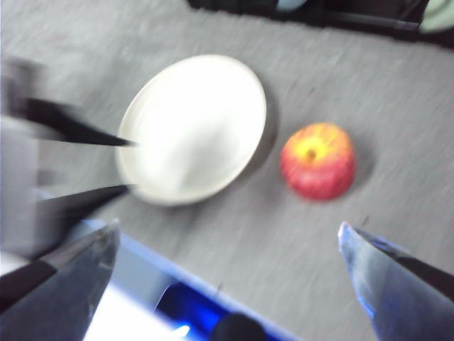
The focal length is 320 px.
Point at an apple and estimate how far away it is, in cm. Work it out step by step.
Location: (317, 165)
Opposite edges: (317, 123), (317, 199)
Apparent span = 199 - 123 = 76 px
True span ~ 7.2 cm
Distance = focal length * true span / apparent span = 320 * 7.2 / 76 = 30.3 cm
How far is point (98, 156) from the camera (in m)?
0.46
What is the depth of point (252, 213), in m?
0.36
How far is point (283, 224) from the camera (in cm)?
34.4
